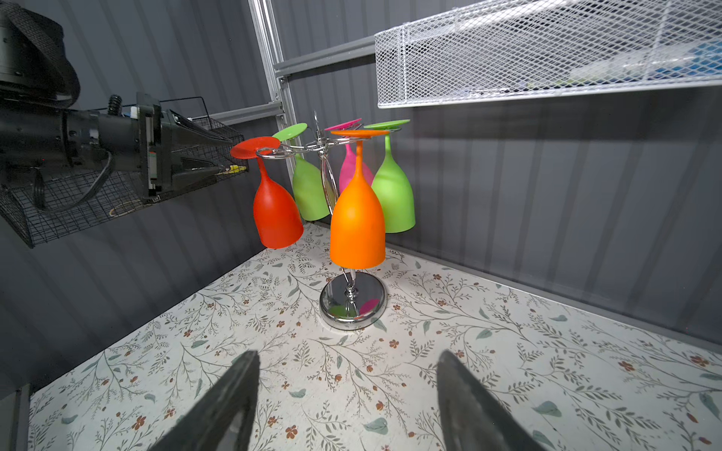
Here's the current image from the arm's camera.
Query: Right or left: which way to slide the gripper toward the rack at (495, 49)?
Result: The rack at (495, 49) lies to the gripper's right.
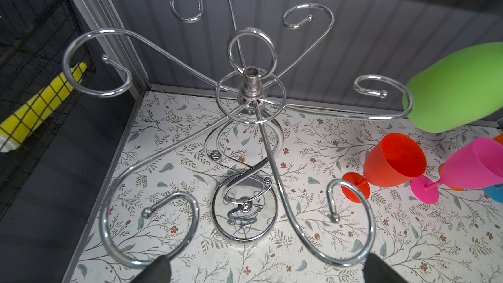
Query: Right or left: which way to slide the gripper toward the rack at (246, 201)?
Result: The rack at (246, 201) lies to the gripper's left.
